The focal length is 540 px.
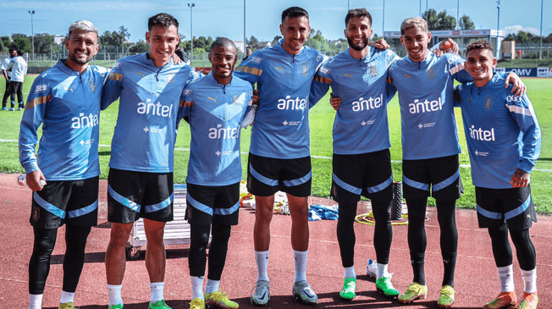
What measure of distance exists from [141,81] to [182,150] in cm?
874

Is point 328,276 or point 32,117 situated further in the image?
point 328,276

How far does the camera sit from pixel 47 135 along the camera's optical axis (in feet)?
13.4

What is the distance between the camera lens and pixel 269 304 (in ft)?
15.4

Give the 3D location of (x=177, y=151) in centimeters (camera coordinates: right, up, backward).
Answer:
(-230, 6, -1266)

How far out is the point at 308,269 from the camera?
216 inches

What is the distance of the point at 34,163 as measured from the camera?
3938 millimetres

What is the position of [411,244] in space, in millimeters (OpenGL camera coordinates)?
(1204, -800, -4832)

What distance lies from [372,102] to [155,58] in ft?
6.27

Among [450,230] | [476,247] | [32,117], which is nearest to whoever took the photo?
[32,117]

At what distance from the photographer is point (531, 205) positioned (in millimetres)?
4504

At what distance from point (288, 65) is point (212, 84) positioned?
76 cm

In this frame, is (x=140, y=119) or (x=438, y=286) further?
(x=438, y=286)

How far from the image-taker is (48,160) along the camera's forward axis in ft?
13.4

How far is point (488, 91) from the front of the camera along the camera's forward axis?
4496 millimetres

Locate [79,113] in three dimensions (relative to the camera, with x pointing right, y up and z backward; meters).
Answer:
(-1.50, 0.31, -4.12)

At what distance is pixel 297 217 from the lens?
496 cm

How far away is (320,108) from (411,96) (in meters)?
19.1

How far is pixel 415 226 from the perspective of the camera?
4.80 metres

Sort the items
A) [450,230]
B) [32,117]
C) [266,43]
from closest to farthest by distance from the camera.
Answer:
[32,117], [450,230], [266,43]

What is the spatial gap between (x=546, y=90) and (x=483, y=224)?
3180 cm

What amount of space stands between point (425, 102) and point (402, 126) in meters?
0.30

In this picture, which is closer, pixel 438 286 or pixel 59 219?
pixel 59 219
